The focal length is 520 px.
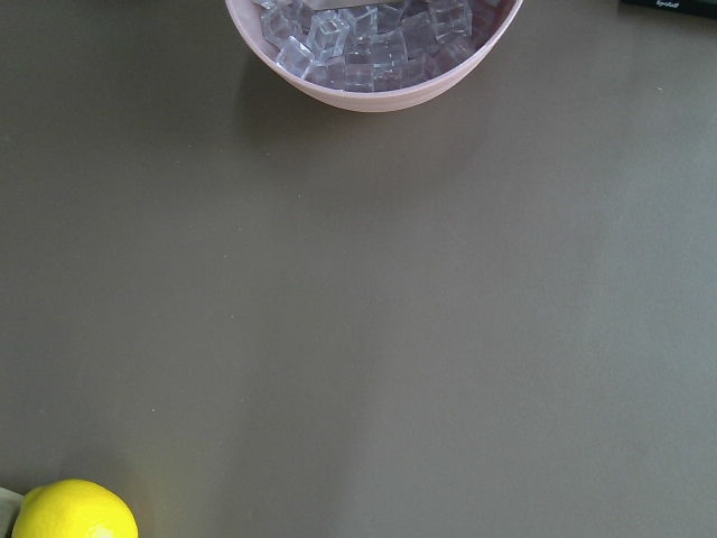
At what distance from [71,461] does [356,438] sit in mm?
225

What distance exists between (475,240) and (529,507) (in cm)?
19.3

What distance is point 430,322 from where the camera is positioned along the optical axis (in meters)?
0.385

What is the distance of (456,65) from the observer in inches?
13.17

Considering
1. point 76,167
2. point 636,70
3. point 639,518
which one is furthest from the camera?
point 76,167

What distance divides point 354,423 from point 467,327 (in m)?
0.109

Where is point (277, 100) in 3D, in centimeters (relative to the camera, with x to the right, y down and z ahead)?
(-6.7, -13.5, 41.9)

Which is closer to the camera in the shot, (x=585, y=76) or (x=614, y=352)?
(x=614, y=352)

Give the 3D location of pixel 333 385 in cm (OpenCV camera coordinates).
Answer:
(-2.0, 8.8, 38.8)

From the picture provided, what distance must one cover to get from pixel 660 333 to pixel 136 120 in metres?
0.438

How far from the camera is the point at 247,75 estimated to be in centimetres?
42.4

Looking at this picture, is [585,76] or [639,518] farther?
[585,76]

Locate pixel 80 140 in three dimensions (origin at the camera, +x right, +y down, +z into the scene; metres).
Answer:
(-0.234, -0.106, 0.433)

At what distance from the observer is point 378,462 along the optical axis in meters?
0.378

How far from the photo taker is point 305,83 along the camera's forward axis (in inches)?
12.55

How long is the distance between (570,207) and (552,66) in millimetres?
111

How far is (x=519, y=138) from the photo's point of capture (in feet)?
1.293

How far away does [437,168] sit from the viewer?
1.306 feet

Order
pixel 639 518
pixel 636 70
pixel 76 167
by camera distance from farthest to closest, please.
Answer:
pixel 76 167 > pixel 636 70 > pixel 639 518

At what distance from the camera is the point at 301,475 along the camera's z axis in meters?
0.383

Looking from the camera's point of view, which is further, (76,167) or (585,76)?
(76,167)

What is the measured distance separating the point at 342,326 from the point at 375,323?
0.026 meters

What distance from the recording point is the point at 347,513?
376 mm
